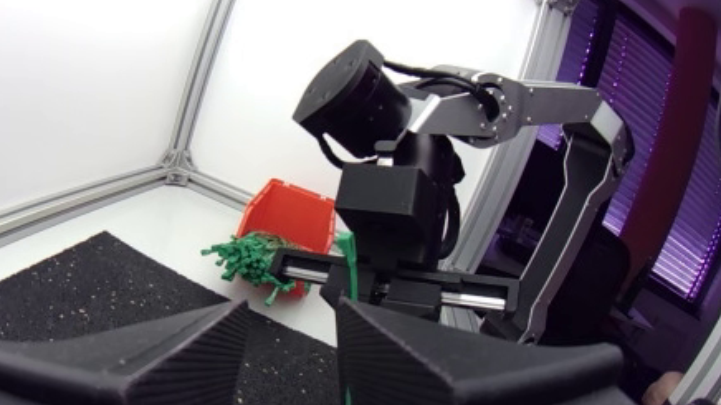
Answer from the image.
From the viewpoint of this photo, the spot at pixel (5, 235) is 36.0 cm away.
The distance from the camera to the spot at pixel (151, 161) comes out to 77.8 cm.
The distance of the spot at pixel (151, 161) from the spot at pixel (141, 314) is about 51.2 cm.
From where the picture was taken, the spot at pixel (539, 207) is about 183.4 cm away.
Seen from the camera, the spot at pixel (430, 232) lies at a depth of 21.2 cm.
Checking the spot at pixel (141, 314) against the spot at pixel (491, 169), the one with less depth is the spot at pixel (141, 314).
The picture puts the spot at pixel (43, 71) at a depth of 38.0 cm.
